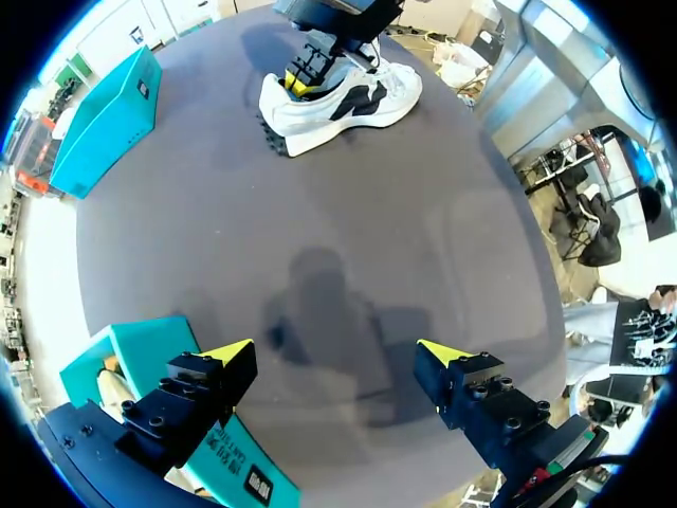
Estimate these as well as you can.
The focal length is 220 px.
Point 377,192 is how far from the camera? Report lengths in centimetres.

30 cm

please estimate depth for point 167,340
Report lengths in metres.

0.20 m

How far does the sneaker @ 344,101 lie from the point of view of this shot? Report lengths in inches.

9 in

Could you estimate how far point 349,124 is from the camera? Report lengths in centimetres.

30 cm

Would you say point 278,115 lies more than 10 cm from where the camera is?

Yes

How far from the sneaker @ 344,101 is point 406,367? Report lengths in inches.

14 in

